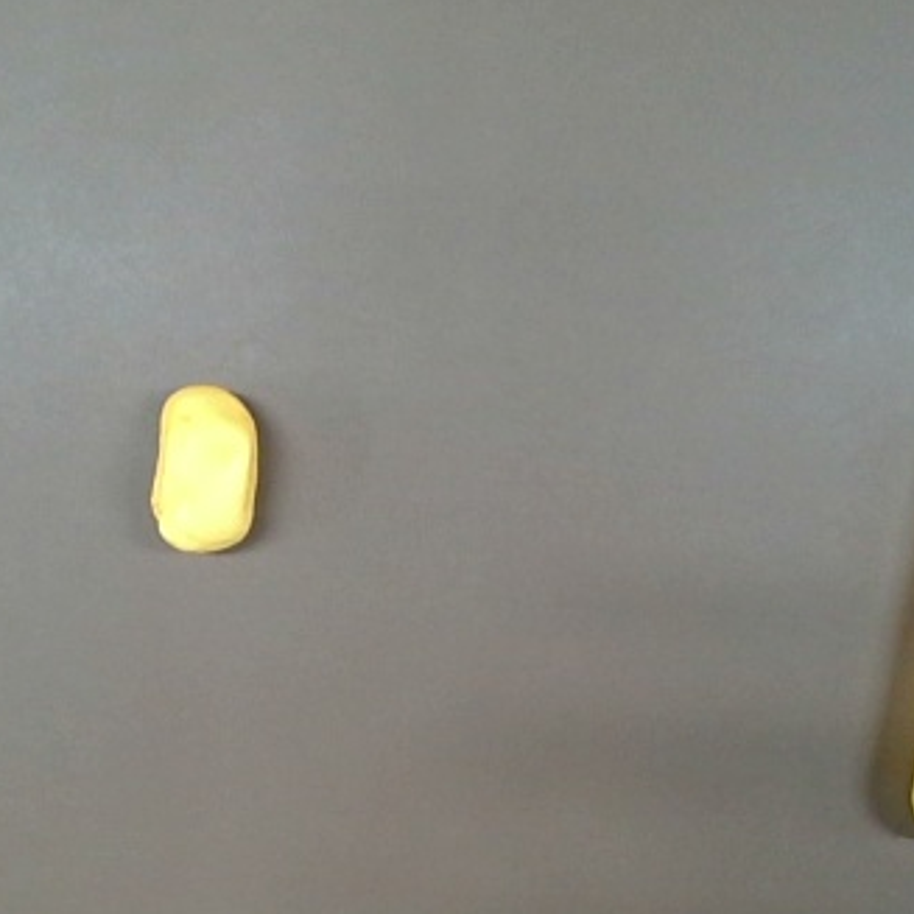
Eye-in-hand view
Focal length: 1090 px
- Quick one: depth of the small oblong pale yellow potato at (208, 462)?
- 600 millimeters
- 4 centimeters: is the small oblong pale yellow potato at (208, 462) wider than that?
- yep
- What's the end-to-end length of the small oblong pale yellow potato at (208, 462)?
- 92 millimeters
